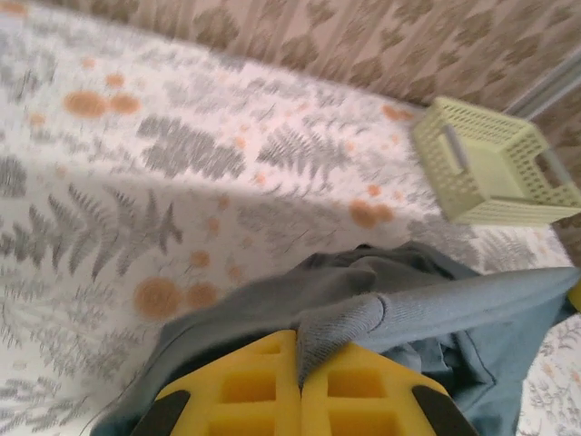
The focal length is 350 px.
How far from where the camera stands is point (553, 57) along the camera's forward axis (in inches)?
27.88

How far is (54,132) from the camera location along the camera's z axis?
36.3cm

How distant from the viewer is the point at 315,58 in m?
0.606

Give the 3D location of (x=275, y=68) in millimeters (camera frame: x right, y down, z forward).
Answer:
(-30, -246, 579)

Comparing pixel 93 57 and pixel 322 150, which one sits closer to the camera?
pixel 93 57

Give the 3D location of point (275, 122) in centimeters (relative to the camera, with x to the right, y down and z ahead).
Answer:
(-2.6, -14.0, 51.3)

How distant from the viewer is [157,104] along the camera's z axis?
1.437ft

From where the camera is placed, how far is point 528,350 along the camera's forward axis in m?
0.276

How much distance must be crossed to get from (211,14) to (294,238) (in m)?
0.350

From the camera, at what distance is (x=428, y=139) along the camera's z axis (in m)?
0.604

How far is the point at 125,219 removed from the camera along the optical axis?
350mm

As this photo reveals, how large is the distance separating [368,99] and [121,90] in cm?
41.8

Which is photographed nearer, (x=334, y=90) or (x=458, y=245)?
(x=458, y=245)

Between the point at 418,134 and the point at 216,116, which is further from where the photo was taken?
the point at 418,134

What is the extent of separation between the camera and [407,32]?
59.3 centimetres

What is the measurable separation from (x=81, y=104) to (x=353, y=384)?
1.437 feet

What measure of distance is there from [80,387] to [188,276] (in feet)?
0.405
